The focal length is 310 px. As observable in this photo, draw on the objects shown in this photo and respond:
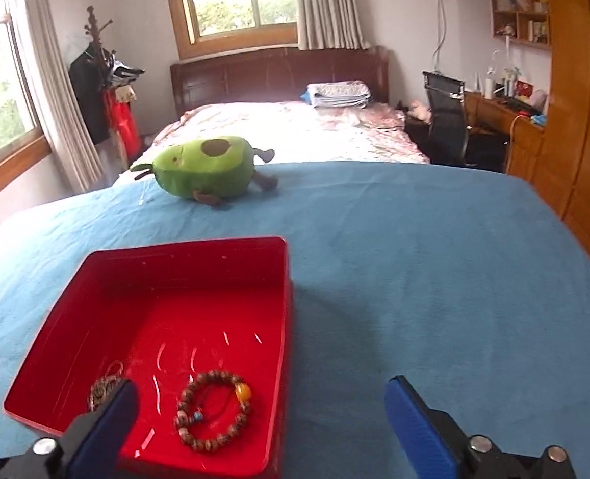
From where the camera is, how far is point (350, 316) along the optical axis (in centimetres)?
31.6

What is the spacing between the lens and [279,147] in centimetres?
169.3

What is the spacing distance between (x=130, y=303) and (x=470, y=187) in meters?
0.623

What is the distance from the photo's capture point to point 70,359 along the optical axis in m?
0.265

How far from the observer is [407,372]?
25.7 cm

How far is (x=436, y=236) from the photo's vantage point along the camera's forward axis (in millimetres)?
420

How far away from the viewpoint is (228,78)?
2.390 m

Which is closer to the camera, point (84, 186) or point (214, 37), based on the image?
point (84, 186)

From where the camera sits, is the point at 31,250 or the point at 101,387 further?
the point at 31,250

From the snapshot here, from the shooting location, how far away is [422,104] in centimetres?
236.9

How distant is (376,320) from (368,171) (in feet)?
1.191

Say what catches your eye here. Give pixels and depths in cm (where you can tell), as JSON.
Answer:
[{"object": "green avocado plush", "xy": [201, 163], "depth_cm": 49.9}, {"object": "red tray", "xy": [185, 250], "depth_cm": 33.4}, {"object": "brown bead bracelet", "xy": [213, 413]}, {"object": "tangled silver chain", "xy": [104, 393]}]

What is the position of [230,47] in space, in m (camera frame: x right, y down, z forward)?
(-0.491, -1.682, 2.289)

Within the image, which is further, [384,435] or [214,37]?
[214,37]

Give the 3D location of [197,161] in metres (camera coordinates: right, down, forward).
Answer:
(-0.160, -0.136, 0.500)

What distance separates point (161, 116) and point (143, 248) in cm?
270.1

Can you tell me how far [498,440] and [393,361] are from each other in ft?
0.432

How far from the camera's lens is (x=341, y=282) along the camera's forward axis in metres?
0.357
